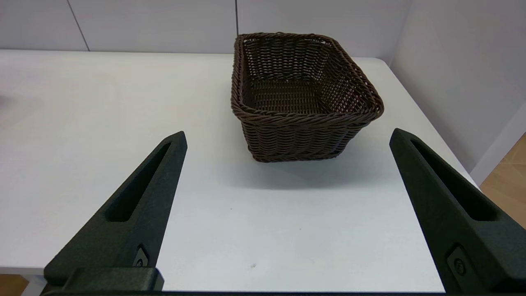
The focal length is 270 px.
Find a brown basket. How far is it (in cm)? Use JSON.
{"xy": [305, 102], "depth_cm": 51.6}
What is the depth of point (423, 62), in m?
0.566
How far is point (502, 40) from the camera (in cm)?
37.4
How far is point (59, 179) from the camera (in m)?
0.362
